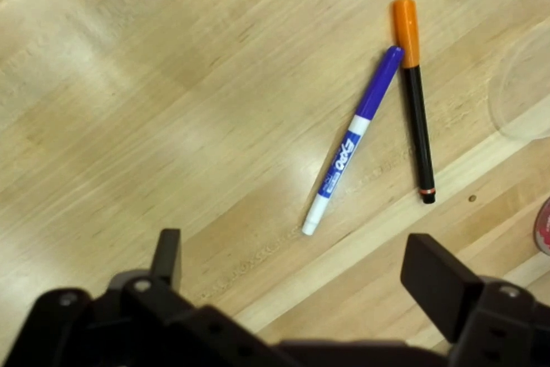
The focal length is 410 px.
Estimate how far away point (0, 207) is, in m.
0.259
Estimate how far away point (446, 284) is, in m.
0.131
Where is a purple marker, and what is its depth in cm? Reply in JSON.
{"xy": [351, 140], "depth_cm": 26.8}
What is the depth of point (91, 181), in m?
0.261
